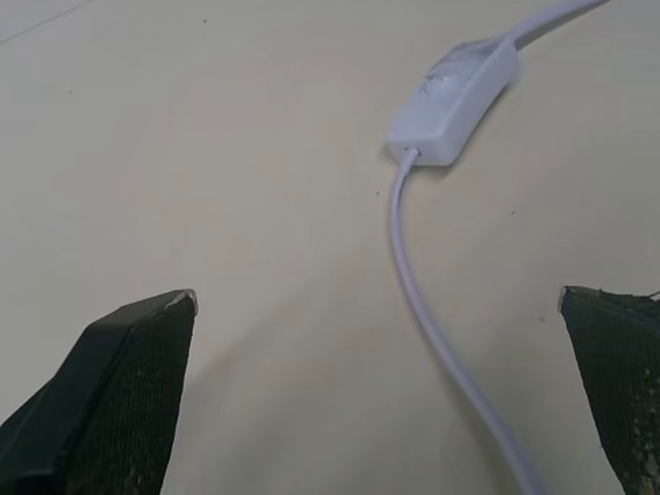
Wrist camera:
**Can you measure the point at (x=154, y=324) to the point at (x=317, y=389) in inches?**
2.7

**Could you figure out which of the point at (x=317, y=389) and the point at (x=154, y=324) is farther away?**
point at (x=317, y=389)

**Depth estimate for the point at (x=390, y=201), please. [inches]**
6.9

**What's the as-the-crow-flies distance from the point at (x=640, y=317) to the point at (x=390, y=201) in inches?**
4.1

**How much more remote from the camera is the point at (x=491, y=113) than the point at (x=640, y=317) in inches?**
4.7

